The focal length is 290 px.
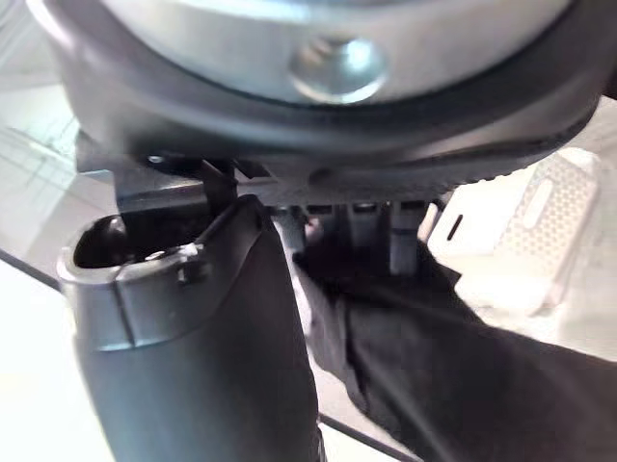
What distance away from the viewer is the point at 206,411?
6.1cm

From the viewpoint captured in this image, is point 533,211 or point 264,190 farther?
point 533,211

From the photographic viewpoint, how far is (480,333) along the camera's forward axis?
86 millimetres

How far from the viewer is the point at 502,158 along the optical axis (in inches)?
2.37

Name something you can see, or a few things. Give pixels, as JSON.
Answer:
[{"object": "black garment", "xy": [434, 356]}]

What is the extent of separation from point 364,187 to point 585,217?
586 mm

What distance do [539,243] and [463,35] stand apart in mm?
552

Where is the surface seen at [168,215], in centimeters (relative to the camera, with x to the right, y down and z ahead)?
(-3.2, -0.4, 6.4)

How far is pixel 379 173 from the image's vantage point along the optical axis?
0.062 meters

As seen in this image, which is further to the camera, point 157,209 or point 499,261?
point 499,261

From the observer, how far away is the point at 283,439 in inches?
3.05

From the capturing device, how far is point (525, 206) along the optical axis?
18.10 inches

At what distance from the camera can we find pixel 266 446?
75mm

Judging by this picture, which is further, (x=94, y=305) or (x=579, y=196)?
(x=579, y=196)

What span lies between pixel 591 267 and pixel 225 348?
2.092ft

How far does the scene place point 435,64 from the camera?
0.145 ft

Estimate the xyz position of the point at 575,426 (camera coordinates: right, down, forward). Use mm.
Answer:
(59, 43, 64)
